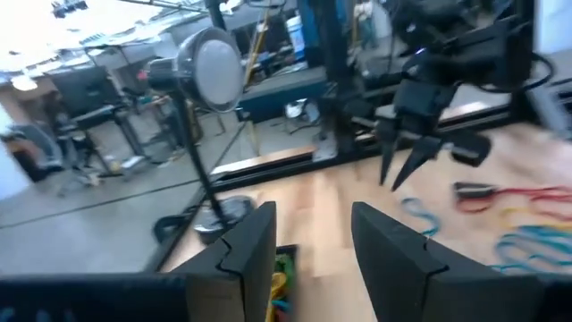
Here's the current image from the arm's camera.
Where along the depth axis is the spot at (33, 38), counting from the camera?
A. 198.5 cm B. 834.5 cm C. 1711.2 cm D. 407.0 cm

D.

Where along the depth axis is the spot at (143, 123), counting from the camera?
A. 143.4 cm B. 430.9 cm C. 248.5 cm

B.

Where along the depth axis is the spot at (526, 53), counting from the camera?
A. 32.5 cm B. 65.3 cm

A.

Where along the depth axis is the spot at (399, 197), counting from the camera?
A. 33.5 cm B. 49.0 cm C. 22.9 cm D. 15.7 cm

B.

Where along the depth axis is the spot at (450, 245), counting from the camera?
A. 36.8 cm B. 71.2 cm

A.

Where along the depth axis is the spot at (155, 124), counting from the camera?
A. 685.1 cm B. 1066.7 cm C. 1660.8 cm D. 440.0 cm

D.

